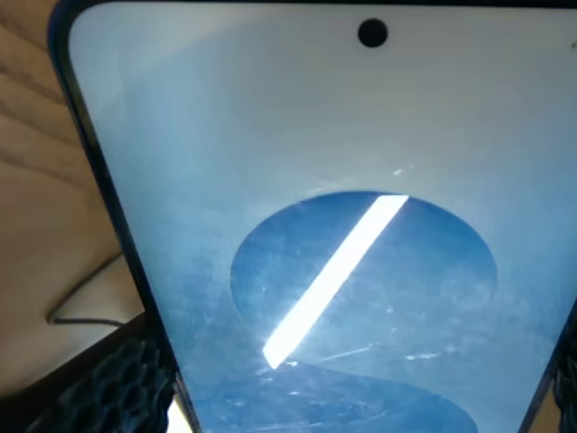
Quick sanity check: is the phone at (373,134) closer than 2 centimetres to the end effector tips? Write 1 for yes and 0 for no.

0

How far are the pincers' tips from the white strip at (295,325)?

1.8 centimetres

